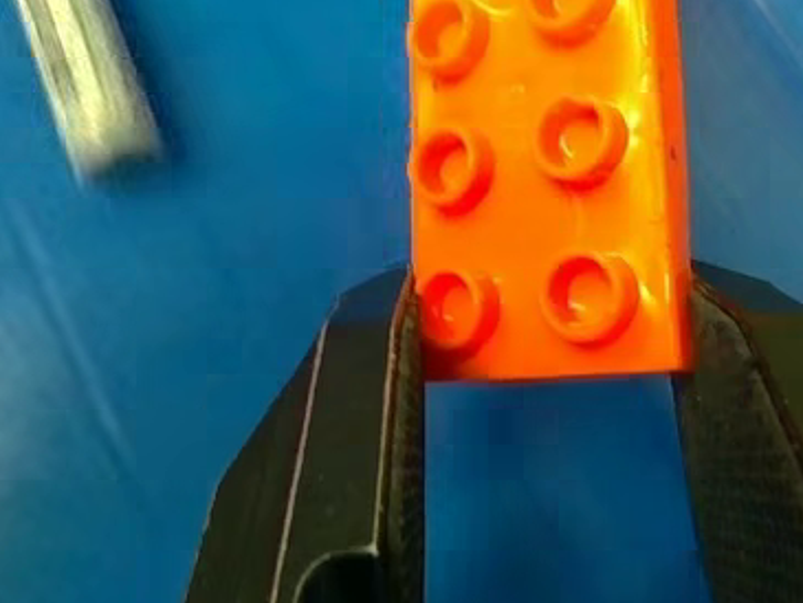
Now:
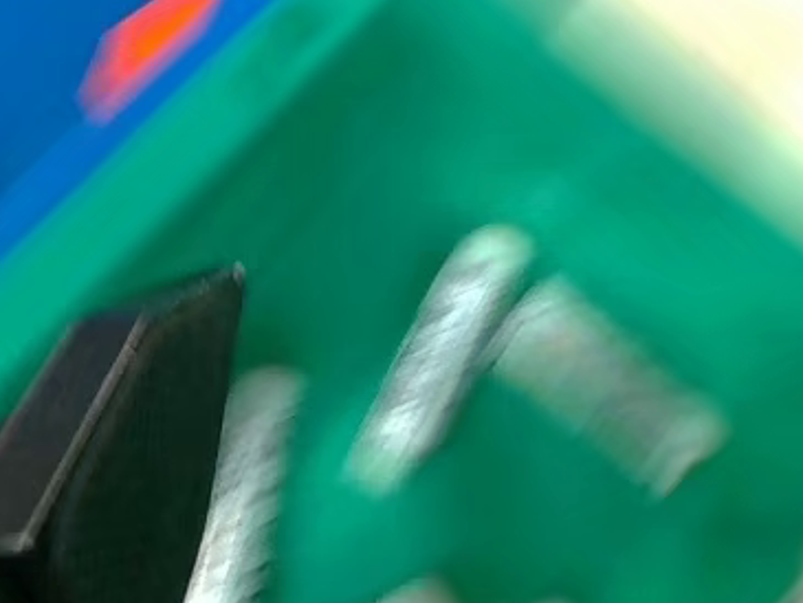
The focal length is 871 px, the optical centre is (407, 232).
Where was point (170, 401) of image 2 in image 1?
on the gripper
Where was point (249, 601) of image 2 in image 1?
out of view
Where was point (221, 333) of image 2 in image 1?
on the gripper
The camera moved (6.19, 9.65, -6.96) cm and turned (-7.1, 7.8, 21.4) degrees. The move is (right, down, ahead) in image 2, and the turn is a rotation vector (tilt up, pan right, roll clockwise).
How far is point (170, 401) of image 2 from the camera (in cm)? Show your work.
Same point in image 1: it moves with the camera, so can't triangulate
Depth ≈ 7.7 cm
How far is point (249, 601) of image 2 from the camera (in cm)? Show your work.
Same point in image 1: out of view, so can't triangulate
Depth ≈ 16.1 cm
